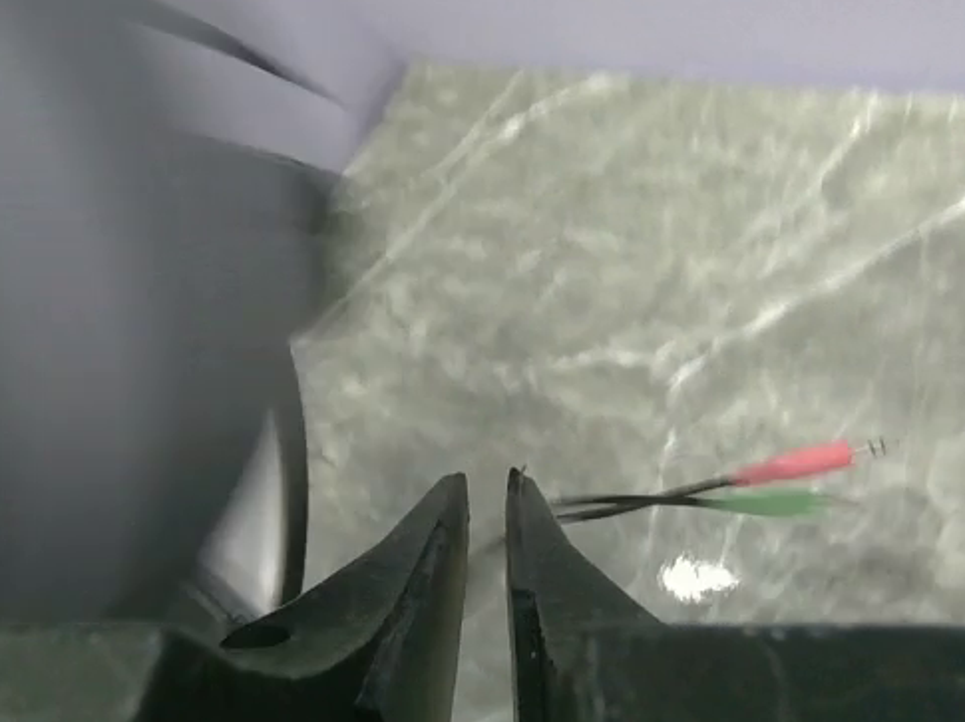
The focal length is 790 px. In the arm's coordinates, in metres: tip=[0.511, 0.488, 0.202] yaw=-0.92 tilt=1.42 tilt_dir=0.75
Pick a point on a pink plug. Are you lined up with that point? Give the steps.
Pink plug: pixel (796, 460)
Going straight down, the gripper lands at: (774, 656)
Error right in the picture ≈ 0.020 m
Error up in the picture ≈ 0.073 m
Picture right, in the arm's axes = (cos(yaw), sin(yaw)) = (cos(-0.92), sin(-0.92)) = (0.606, -0.796)
Picture up, in the arm's axes = (-sin(yaw), cos(yaw)) = (0.796, 0.606)
Move = error right * picture right + error up * picture up = 0.020 * (0.606, -0.796) + 0.073 * (0.796, 0.606) = (0.070, 0.028) m
New position = tip + move = (0.511, 0.488) + (0.070, 0.028) = (0.581, 0.516) m
Distance to move = sqrt(0.070^2 + 0.028^2) = 0.075 m
Lined up (within 0.02 m)? 0.075 >= 0.02, so no
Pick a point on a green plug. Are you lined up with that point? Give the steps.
Green plug: pixel (780, 504)
Going straight down, the gripper lands at: (774, 656)
Error right in the picture ≈ 0.011 m
Error up in the picture ≈ 0.056 m
Picture right, in the arm's axes = (cos(yaw), sin(yaw)) = (cos(-0.92), sin(-0.92)) = (0.606, -0.796)
Picture up, in the arm's axes = (-sin(yaw), cos(yaw)) = (0.796, 0.606)
Move = error right * picture right + error up * picture up = 0.011 * (0.606, -0.796) + 0.056 * (0.796, 0.606) = (0.051, 0.025) m
New position = tip + move = (0.511, 0.488) + (0.051, 0.025) = (0.562, 0.513) m
Distance to move = sqrt(0.051^2 + 0.025^2) = 0.057 m
Lined up (within 0.02 m)? 0.057 >= 0.02, so no
